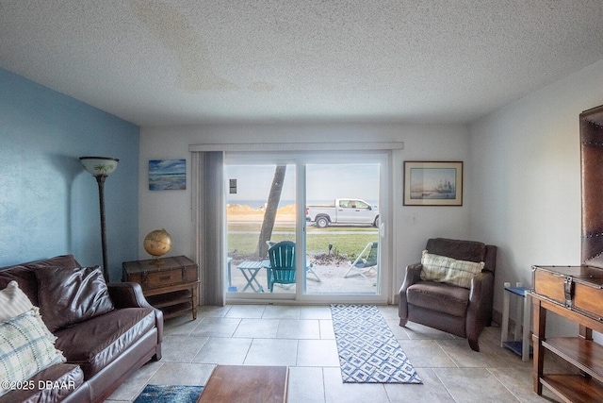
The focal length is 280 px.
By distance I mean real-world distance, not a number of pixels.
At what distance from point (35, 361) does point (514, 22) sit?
10.8 ft

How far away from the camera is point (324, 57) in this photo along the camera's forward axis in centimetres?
198

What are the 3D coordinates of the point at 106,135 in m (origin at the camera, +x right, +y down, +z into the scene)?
(-2.25, -0.76, 3.25)

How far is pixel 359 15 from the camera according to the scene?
1.54 m

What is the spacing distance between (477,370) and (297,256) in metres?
2.23

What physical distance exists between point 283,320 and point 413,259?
1.88m

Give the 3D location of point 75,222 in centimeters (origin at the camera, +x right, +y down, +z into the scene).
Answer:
(-228, 21, 284)

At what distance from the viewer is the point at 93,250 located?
3086 millimetres

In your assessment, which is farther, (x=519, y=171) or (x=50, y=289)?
(x=519, y=171)

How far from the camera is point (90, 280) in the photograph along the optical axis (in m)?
2.38

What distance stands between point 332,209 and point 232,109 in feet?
5.92

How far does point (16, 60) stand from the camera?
6.71 feet

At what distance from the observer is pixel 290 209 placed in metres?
3.89

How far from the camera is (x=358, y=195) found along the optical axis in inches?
152

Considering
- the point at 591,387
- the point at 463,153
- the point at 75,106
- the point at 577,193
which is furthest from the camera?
the point at 463,153

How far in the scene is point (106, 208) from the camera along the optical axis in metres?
3.26

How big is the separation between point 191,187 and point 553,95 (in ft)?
13.1

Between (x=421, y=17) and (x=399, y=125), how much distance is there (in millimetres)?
2275

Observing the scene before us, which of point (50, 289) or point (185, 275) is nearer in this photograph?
point (50, 289)

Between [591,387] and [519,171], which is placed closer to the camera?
[591,387]

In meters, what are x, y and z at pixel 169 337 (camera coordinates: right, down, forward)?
(-1.36, 1.40, 2.89)

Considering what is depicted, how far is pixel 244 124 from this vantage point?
3.71 metres

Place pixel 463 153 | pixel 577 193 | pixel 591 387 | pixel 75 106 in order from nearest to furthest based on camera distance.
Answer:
pixel 591 387 → pixel 577 193 → pixel 75 106 → pixel 463 153
